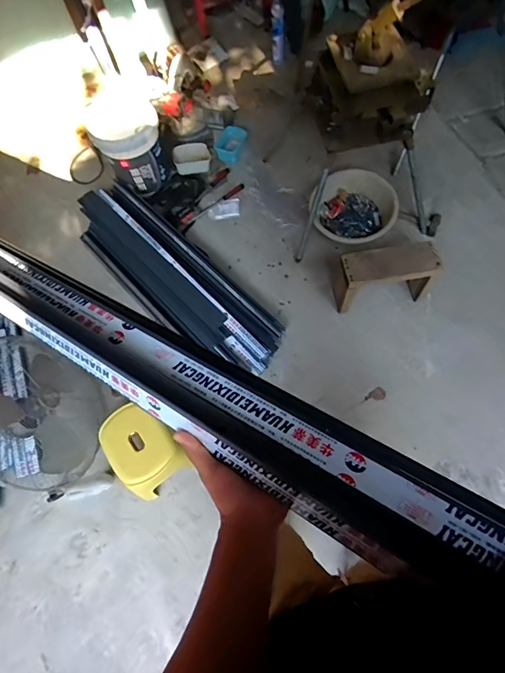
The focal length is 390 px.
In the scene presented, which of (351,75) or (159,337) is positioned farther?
(351,75)

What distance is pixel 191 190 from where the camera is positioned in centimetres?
202.2

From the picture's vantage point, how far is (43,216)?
2044mm

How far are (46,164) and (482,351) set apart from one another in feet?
7.993

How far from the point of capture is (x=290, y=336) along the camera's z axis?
168.6 centimetres

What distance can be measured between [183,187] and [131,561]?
169.3 cm

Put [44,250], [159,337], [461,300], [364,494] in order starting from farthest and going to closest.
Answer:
1. [44,250]
2. [461,300]
3. [159,337]
4. [364,494]

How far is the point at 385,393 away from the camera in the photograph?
158.6 centimetres

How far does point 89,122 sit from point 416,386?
2127mm

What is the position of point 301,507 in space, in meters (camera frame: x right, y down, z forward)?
(0.057, 0.199, 0.456)

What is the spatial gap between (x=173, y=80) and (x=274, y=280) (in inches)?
47.58

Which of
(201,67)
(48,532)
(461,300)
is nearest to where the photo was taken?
(48,532)

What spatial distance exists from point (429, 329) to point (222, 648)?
151.6 cm

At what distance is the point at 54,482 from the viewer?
4.303ft

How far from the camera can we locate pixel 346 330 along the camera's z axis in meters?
1.669

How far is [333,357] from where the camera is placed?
1642mm

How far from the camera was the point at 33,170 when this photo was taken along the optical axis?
87.92 inches

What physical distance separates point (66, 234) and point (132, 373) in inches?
71.12

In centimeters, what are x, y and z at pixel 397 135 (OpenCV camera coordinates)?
(56.1, -77.9, 152.0)

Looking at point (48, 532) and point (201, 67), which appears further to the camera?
point (201, 67)

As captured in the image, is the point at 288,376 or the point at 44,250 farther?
the point at 44,250

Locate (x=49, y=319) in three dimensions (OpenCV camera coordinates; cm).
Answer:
(-28.9, -2.4, 55.7)

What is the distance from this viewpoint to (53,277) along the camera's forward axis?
65.8 cm
